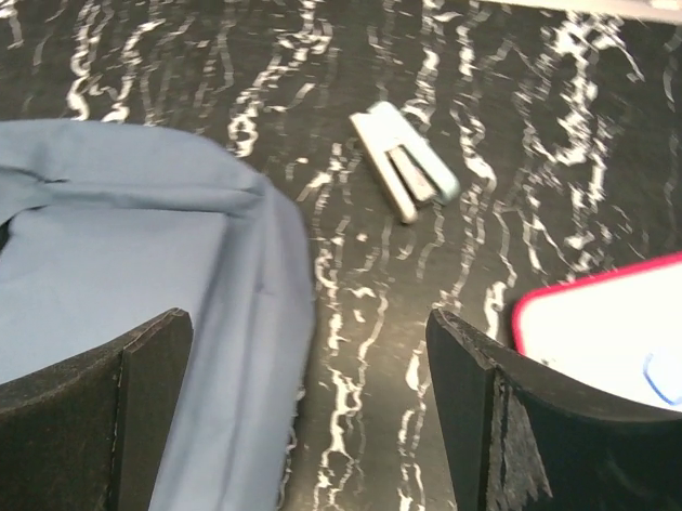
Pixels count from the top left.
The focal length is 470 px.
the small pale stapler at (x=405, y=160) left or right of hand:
right
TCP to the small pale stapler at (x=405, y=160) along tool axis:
237 mm
